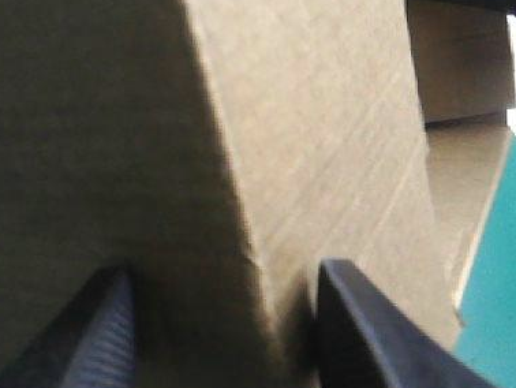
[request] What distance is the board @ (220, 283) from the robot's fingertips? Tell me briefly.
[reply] Distance from the claw tips to the board @ (220, 283) is estimated at 1.3 centimetres.
